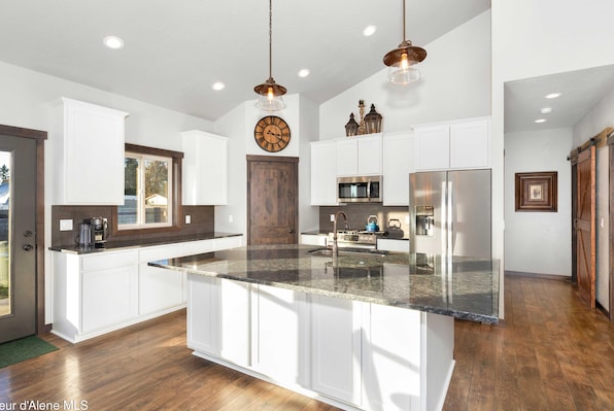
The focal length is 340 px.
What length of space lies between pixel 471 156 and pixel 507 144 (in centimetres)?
276

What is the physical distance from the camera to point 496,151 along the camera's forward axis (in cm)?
369

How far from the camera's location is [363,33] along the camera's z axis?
4171 millimetres

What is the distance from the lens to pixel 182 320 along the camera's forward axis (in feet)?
12.8

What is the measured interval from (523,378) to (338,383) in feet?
5.11

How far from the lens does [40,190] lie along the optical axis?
3.48m

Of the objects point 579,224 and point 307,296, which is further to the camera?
point 579,224

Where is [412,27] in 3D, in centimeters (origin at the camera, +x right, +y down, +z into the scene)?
(140, -236, 441)

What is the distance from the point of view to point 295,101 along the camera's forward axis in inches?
206

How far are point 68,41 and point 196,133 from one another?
1.82 metres

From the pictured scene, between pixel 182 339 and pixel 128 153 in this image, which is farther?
pixel 128 153

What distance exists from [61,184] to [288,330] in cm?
285

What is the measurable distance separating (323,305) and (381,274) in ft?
1.39

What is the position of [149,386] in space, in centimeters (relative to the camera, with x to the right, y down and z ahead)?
(-116, 134, 250)

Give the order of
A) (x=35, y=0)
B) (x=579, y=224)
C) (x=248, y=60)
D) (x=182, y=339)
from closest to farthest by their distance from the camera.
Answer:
(x=35, y=0)
(x=182, y=339)
(x=248, y=60)
(x=579, y=224)

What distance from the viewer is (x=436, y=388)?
6.73ft

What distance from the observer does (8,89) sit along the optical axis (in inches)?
129

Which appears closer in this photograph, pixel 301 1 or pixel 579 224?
pixel 301 1

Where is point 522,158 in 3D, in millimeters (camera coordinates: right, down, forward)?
(3885, -853, 5981)

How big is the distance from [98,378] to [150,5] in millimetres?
3141

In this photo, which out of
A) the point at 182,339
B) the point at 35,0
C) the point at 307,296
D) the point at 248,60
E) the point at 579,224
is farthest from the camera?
the point at 579,224

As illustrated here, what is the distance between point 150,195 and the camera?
4605 millimetres

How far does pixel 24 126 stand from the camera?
11.1ft
